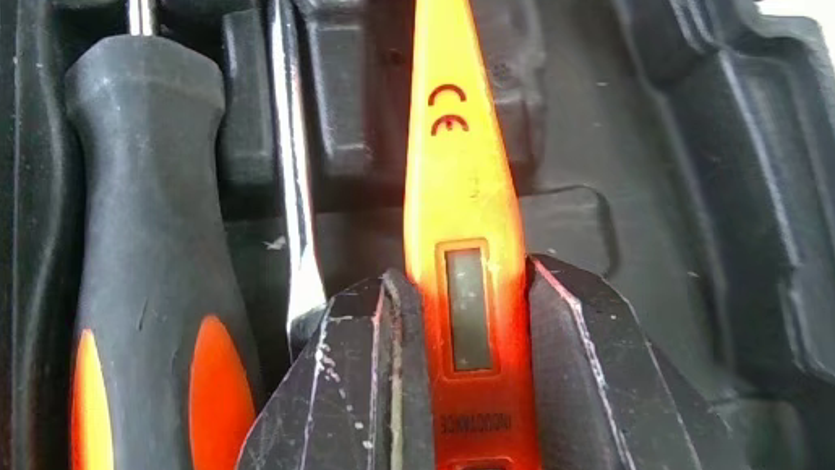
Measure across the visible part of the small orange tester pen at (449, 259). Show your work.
Physical size ≈ 1.7 cm
Edges: (408, 263), (524, 254)
Apparent size = sqrt((524 - 408)^2 + (263 - 254)^2) = 116 px
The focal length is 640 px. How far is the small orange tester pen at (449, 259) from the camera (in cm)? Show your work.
Distance = focal length * physical size / apparent size = 640 * 1.7 / 116 = 9.4 cm
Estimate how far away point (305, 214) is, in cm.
10.5
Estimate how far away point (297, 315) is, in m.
0.100
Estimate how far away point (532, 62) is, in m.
0.112
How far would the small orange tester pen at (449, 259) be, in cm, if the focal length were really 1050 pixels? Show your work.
Distance = focal length * physical size / apparent size = 1050 * 1.7 / 116 = 15.4 cm
